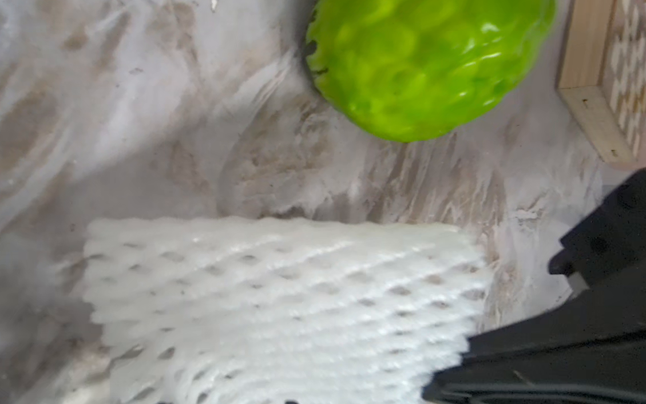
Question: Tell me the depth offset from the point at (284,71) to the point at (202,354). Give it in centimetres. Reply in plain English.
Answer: Just about -4.9 cm.

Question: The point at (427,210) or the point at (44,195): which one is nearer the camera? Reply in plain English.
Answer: Closer: the point at (44,195)

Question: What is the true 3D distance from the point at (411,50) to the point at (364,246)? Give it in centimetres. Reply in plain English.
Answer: Straight line: 5.7 cm.

